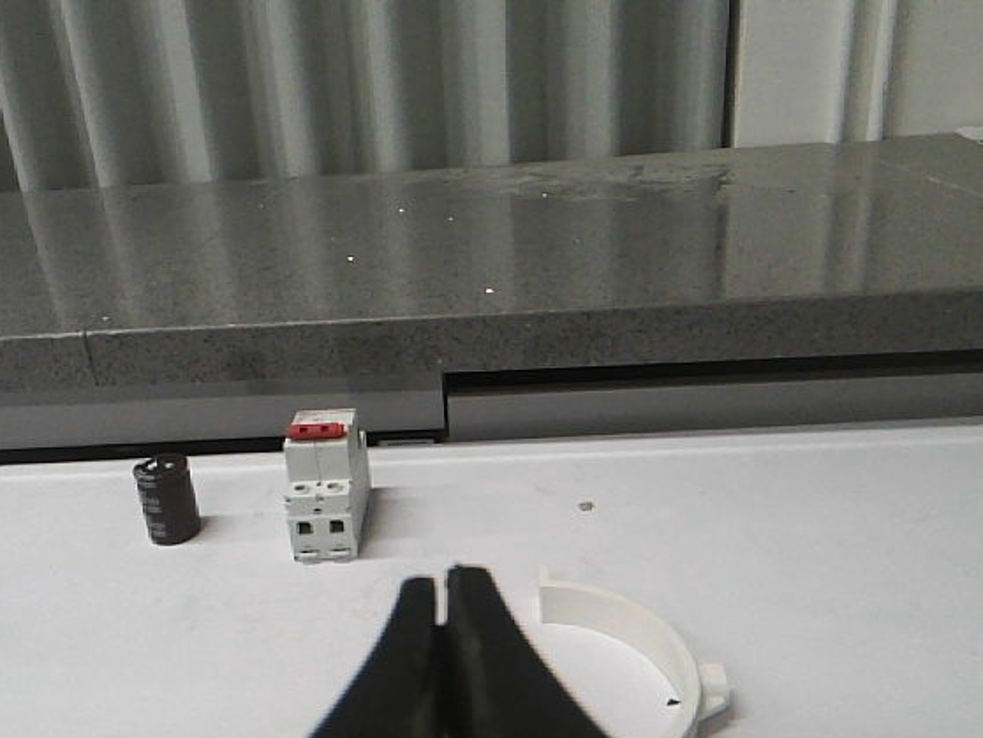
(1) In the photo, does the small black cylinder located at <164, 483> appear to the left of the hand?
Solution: yes
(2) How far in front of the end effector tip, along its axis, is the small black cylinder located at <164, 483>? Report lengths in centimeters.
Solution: 34.2 centimeters
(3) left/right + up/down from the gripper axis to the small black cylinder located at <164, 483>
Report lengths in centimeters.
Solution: left 15.9 centimeters, down 14.3 centimeters
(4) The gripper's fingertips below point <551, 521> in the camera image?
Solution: yes
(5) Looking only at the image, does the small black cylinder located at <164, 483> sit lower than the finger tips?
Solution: no
